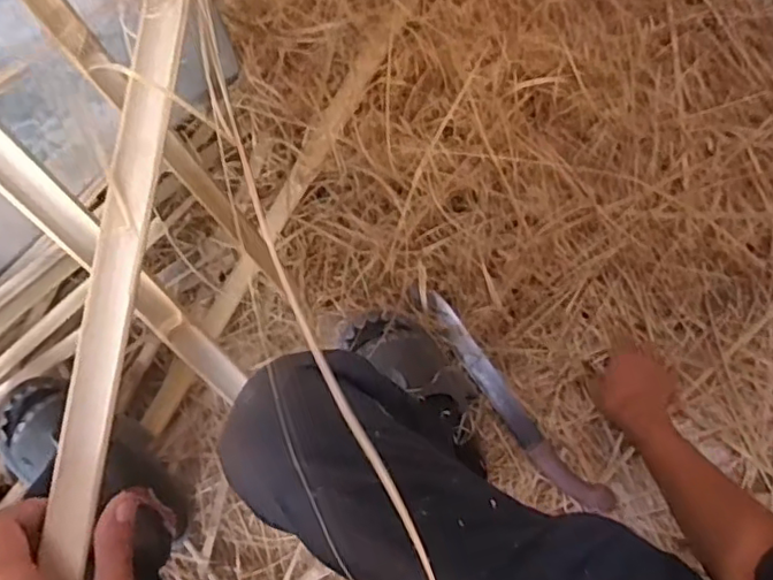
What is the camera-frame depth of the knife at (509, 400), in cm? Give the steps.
Edges: (426, 297), (611, 512)
Real size across the view ≈ 39.5 cm
Apparent size = √((611 − 426)² + (512 − 297)²) = 284 px
Focal length ≈ 690 px
Depth = focal length × real size / apparent size = 690 × 39.5 / 284 = 96.0 cm
